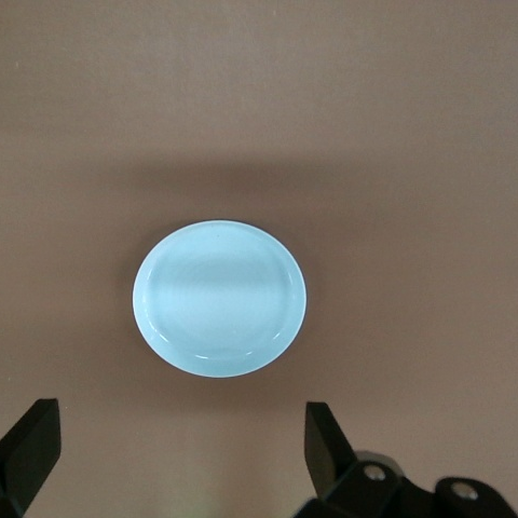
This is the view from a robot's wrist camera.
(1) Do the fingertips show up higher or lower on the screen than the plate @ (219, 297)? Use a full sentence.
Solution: The fingertips are lower in the picture.
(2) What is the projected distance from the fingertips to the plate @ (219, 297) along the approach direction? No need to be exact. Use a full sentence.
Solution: Ignoring sideways offset, the plate @ (219, 297) is ahead of the fingertips along the approach axis by 0.30 m.
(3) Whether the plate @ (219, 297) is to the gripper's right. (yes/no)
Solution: Yes
